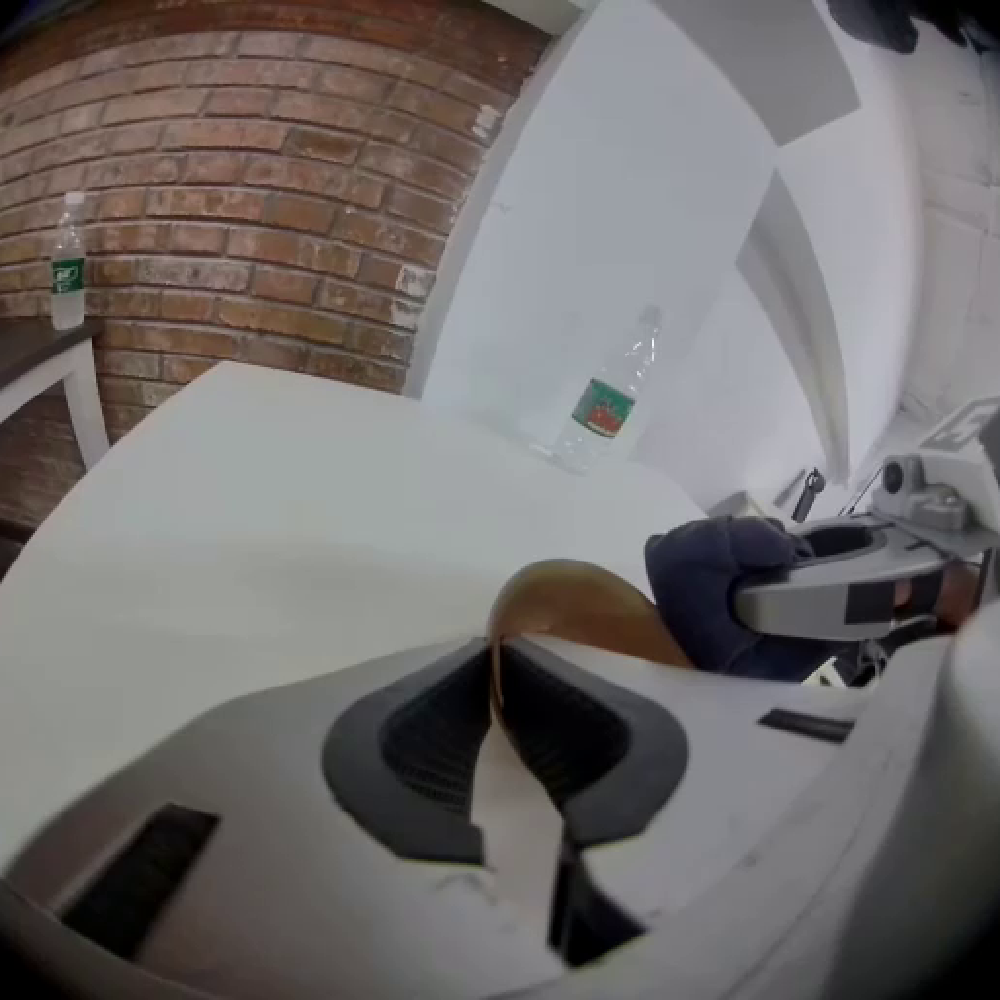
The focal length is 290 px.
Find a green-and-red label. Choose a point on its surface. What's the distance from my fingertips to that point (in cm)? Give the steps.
Where the fingertips would meet: at (501, 627), depth ≈ 11.0 cm
Green-and-red label: at (604, 407), depth ≈ 32.2 cm
Ahead = object depth - fingertip depth = 32.2 - 11.0 = 21.2 cm
Right of the fingertips ≈ 13.5 cm
Down from the fingertips ≈ -15.4 cm
Total distance = √(ahead² + right² + down²) = √(21.2² + 13.5² + (-15.4)²) = 29.5 cm
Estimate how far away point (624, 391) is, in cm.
31.8
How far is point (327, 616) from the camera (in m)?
0.127
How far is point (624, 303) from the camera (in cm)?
35.2
